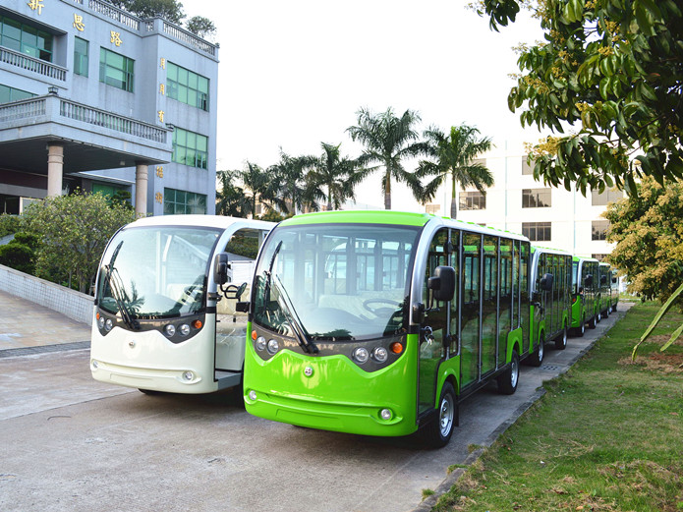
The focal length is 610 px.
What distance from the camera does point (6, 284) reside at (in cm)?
1783

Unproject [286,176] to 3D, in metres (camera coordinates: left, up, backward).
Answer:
(4.19, 6.06, -46.12)

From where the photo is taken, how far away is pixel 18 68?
87.2ft

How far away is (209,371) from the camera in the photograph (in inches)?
298

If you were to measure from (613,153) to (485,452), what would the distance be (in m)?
3.31

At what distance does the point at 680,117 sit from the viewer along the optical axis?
407 cm

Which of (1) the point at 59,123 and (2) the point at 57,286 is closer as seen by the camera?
(2) the point at 57,286

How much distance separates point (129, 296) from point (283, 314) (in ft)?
8.72

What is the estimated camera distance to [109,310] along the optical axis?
7.93m

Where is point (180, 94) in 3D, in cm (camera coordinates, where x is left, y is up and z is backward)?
(947, 947, -3562)

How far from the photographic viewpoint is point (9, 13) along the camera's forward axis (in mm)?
26938

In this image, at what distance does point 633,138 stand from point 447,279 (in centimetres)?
231

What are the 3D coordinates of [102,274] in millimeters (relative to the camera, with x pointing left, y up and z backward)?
(3219, -252, -8172)

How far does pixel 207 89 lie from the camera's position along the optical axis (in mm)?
37719

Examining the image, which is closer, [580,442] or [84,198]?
[580,442]

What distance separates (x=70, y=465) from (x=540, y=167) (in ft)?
16.7

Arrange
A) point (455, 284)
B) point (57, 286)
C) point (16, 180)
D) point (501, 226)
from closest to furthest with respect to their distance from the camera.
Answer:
1. point (455, 284)
2. point (57, 286)
3. point (16, 180)
4. point (501, 226)

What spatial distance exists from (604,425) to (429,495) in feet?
11.3

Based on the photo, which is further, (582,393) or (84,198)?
(84,198)

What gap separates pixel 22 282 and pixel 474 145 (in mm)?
27978

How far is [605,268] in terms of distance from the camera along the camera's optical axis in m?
24.7

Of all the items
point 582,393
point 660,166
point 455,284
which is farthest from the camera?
point 582,393

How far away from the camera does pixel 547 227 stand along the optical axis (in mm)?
57156
